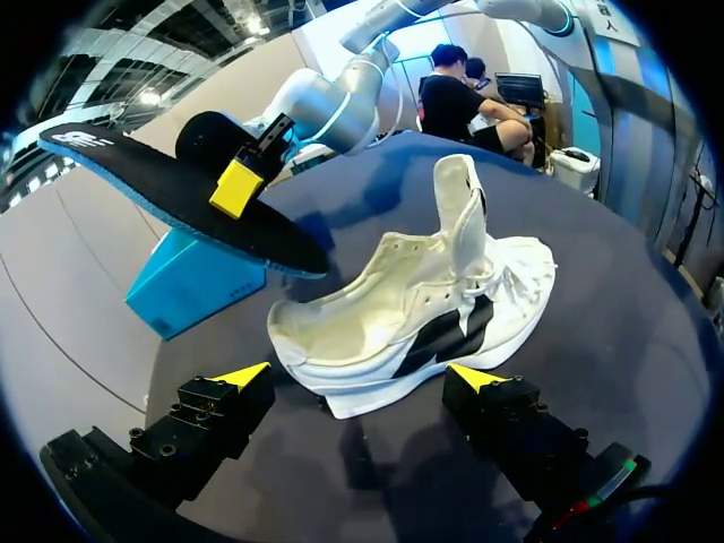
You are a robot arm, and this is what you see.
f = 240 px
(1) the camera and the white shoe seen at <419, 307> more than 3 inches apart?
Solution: yep
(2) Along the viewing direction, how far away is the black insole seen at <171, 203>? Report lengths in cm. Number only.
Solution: 8.4
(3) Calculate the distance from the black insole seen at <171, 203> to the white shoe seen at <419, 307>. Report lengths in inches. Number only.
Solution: 5.9
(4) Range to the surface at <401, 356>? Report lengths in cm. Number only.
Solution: 15.8
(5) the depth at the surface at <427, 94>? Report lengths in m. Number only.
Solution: 1.005
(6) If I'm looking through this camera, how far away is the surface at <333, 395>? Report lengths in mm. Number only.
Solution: 189
